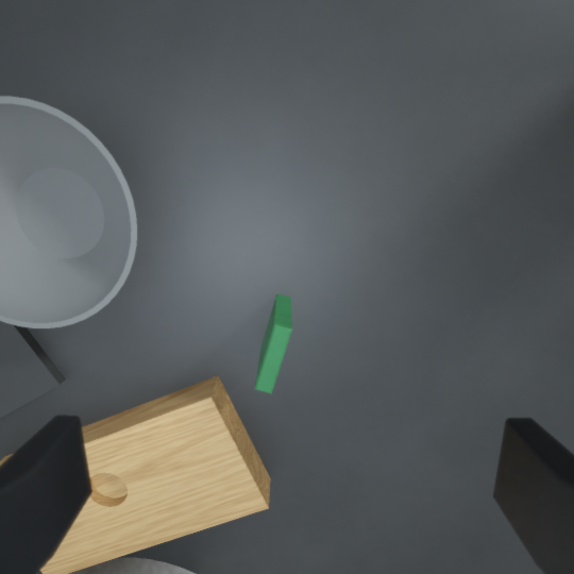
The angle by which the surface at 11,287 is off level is 50°.
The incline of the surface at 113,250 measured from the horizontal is 46°.
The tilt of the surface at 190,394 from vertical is 0°.
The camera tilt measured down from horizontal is 74°.
